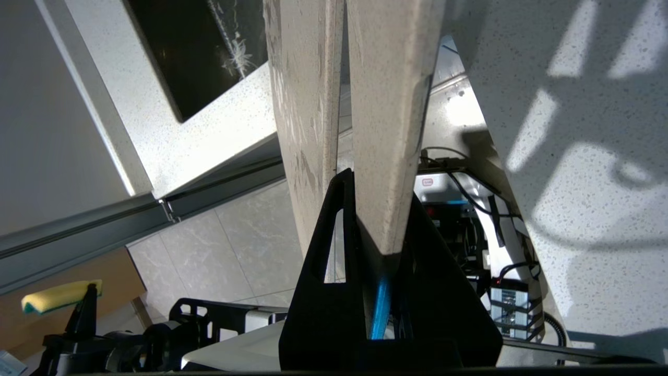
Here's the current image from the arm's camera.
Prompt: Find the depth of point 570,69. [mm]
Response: 362 mm.

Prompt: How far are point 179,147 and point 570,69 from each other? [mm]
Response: 657 mm.

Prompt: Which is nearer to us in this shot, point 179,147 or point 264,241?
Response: Point 179,147.

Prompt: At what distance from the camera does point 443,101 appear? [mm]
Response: 1222 mm.

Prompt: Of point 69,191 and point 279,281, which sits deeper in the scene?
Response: Point 279,281.

